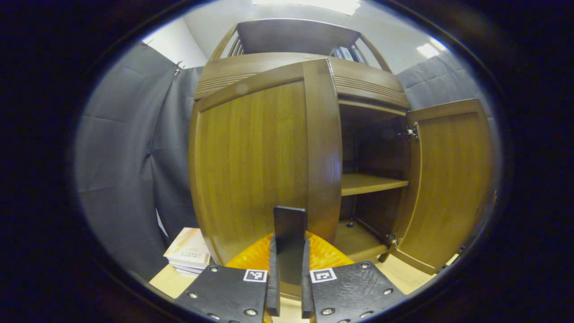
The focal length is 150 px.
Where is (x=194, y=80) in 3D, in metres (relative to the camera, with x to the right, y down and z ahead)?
(-0.728, -0.754, 0.781)

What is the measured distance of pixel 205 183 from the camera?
0.21 metres

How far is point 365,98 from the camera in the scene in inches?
11.07

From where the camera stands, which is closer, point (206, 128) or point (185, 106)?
point (206, 128)

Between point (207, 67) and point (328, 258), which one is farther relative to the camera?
point (207, 67)

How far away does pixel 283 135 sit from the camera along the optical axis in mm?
162

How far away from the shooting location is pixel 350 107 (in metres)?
0.31

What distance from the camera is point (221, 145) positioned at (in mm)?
197

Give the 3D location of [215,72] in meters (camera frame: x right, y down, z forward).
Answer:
(-0.175, -0.254, 0.252)

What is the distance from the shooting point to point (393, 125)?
1.224 ft

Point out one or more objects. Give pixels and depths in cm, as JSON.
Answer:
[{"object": "shelf", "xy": [370, 183], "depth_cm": 35.1}]

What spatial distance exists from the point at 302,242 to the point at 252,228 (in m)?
0.10

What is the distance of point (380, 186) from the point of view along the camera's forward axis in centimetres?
31.2

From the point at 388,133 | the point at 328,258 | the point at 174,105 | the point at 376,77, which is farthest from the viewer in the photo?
the point at 174,105

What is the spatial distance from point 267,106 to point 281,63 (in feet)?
0.72

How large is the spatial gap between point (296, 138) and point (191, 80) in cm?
122.9

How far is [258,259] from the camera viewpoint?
0.09 metres

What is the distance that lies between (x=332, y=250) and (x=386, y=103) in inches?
16.06
